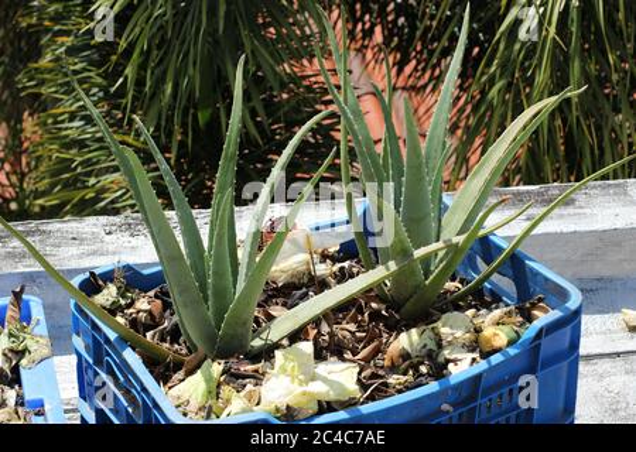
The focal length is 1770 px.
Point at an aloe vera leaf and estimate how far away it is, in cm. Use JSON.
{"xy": [354, 290], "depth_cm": 194.3}
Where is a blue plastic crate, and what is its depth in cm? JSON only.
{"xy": [423, 404], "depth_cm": 185.1}
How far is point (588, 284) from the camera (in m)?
2.609
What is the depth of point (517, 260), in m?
2.154
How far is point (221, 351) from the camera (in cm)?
202.4
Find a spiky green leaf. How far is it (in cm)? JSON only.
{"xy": [257, 280], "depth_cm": 193.3}
